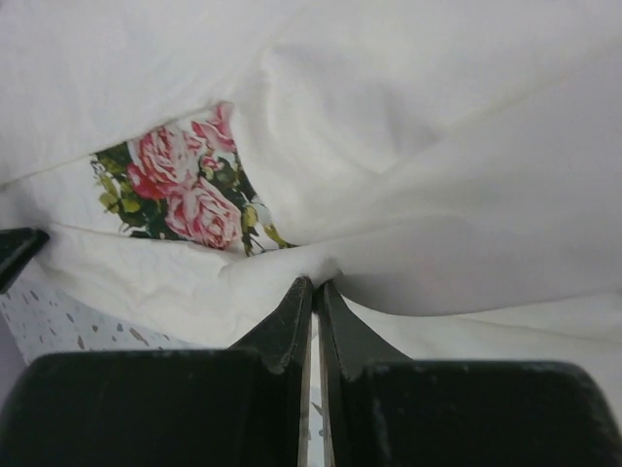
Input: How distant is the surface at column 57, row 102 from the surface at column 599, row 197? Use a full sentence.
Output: Measured in 3D, the distance from the surface at column 599, row 197 to the surface at column 57, row 102 is 0.376m.
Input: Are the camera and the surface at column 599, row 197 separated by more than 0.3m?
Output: No.
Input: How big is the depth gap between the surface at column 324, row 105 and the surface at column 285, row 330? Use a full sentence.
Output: The range offset of the surface at column 324, row 105 beyond the surface at column 285, row 330 is 0.090m.
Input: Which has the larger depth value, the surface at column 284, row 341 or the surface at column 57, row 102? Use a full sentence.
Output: Of the pair the surface at column 284, row 341 and the surface at column 57, row 102, the one farther out is the surface at column 57, row 102.
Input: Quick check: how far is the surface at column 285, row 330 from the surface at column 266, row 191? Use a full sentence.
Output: Measured in 3D, the distance from the surface at column 285, row 330 to the surface at column 266, row 191 is 0.130m.
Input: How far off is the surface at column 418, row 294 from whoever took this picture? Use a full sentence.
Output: The surface at column 418, row 294 lies at roughly 0.189m from the camera.
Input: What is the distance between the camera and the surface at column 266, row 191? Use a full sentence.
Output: From the lens, the surface at column 266, row 191 is about 0.211m away.
